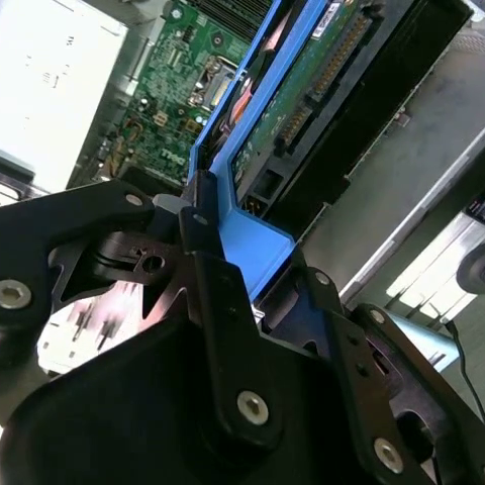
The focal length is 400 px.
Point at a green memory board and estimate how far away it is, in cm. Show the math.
Pixel: (189, 68)
Edge pixels: (143, 168), (212, 21)
Size in the image = sqrt((212 - 143)^2 + (168 - 21)^2) = 162 px
Actual size: about 15.7 cm
Depth = focal length * actual size / size in the image = 400 * 15.7 / 162 = 38.8 cm
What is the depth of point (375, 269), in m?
0.31
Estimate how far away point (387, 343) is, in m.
0.11
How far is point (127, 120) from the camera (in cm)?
40.4
